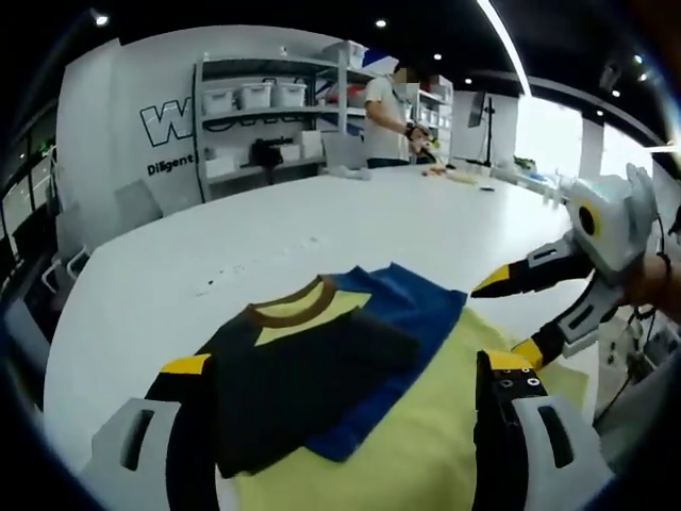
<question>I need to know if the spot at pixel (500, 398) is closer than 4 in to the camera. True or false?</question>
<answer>True.</answer>
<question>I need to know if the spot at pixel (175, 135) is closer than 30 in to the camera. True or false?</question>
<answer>False.</answer>
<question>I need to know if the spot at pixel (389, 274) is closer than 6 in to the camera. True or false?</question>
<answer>False.</answer>
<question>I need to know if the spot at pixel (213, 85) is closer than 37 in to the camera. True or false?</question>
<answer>False.</answer>
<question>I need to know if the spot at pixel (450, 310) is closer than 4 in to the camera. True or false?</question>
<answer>False.</answer>
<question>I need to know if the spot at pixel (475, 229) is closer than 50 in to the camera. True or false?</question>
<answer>True.</answer>
